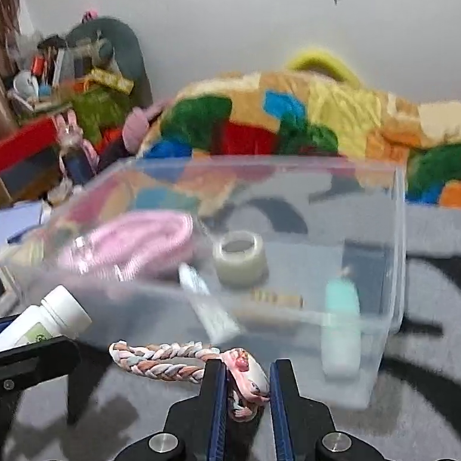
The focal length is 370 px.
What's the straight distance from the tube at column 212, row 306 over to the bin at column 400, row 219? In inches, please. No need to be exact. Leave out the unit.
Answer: 5
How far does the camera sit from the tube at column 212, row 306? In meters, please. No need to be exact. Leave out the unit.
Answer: 0.17
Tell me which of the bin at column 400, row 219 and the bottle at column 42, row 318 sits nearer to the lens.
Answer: bottle
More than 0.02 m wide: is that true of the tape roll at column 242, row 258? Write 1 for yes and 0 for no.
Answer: 1
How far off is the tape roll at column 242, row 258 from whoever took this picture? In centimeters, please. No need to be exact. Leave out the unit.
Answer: 26
